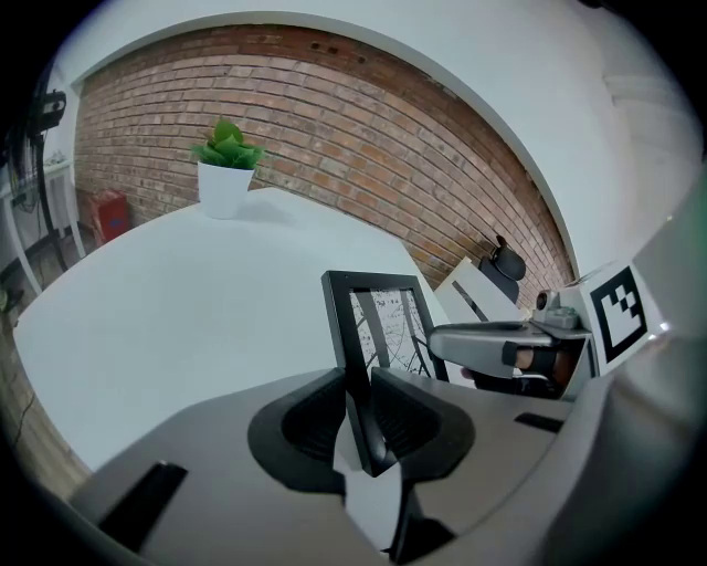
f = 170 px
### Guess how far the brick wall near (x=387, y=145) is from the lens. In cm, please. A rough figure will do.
around 53 cm

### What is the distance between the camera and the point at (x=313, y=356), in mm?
around 152 mm

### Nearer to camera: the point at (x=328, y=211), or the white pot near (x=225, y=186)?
the white pot near (x=225, y=186)

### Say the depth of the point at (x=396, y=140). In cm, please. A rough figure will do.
around 52 cm

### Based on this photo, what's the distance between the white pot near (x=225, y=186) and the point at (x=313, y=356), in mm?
around 305 mm

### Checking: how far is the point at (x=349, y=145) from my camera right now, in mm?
around 528 mm

